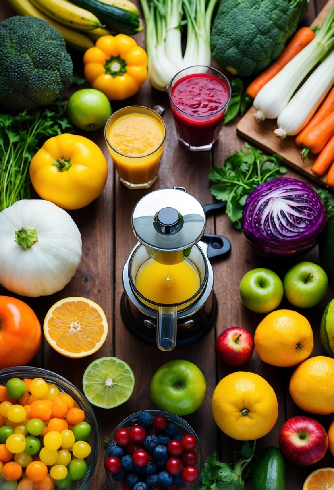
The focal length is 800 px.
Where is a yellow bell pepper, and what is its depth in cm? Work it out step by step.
Pixel: (69, 171)
Endpoints: (30, 167), (107, 174)
Size in the image = sqrt((107 - 30)^2 + (174 - 167)^2) = 77 px
True size: about 10.5 cm
Depth = focal length * true size / size in the image = 800 * 10.5 / 77 = 109.1 cm
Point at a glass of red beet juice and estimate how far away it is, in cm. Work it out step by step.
Pixel: (199, 105)
Endpoints: (197, 150), (200, 65)
Size in the image = sqrt((200 - 197)^2 + (150 - 65)^2) = 85 px
True size: about 12.0 cm
Depth = focal length * true size / size in the image = 800 * 12.0 / 85 = 112.9 cm
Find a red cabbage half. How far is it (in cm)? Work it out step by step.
Pixel: (283, 217)
Endpoints: (242, 228), (324, 207)
Size in the image = sqrt((324 - 242)^2 + (228 - 207)^2) = 85 px
True size: about 11.1 cm
Depth = focal length * true size / size in the image = 800 * 11.1 / 85 = 104.5 cm
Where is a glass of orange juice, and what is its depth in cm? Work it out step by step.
Pixel: (136, 143)
Endpoints: (135, 105), (137, 187)
Size in the image = sqrt((137 - 135)^2 + (187 - 105)^2) = 82 px
True size: about 11.3 cm
Depth = focal length * true size / size in the image = 800 * 11.3 / 82 = 110.2 cm
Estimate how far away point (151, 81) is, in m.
1.167
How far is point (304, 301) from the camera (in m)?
1.052
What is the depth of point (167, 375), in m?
1.012
